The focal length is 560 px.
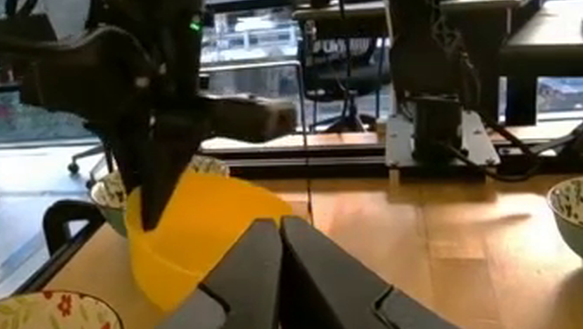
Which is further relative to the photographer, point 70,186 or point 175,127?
point 70,186

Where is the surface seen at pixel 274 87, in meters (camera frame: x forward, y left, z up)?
(3.248, 0.109, 0.447)

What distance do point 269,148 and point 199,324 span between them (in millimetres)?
742

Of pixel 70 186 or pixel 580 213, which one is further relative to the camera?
pixel 70 186

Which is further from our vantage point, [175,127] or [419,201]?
[419,201]

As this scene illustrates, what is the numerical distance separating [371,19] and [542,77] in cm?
34.8

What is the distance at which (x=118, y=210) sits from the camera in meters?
0.497

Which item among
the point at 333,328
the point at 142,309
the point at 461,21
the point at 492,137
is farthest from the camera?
the point at 461,21

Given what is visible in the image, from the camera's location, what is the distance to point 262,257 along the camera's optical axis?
0.274 feet

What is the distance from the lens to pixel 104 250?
1.727 feet

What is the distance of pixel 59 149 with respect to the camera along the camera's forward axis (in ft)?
11.767

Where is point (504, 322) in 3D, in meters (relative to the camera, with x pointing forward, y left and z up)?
(0.433, -0.154, -0.116)

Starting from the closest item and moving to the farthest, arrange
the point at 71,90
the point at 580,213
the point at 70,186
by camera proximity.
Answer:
the point at 71,90, the point at 580,213, the point at 70,186

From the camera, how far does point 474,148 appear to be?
0.702 meters

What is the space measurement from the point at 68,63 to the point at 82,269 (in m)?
0.245

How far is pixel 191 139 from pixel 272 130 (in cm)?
5.3

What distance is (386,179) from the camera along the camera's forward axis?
0.698 m

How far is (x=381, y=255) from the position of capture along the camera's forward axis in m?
0.534

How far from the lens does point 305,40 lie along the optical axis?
137.8cm

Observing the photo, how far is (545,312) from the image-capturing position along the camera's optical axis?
44.2cm

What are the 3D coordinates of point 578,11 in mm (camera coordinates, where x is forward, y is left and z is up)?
(1294, -628, 339)

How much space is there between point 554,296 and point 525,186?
0.692ft
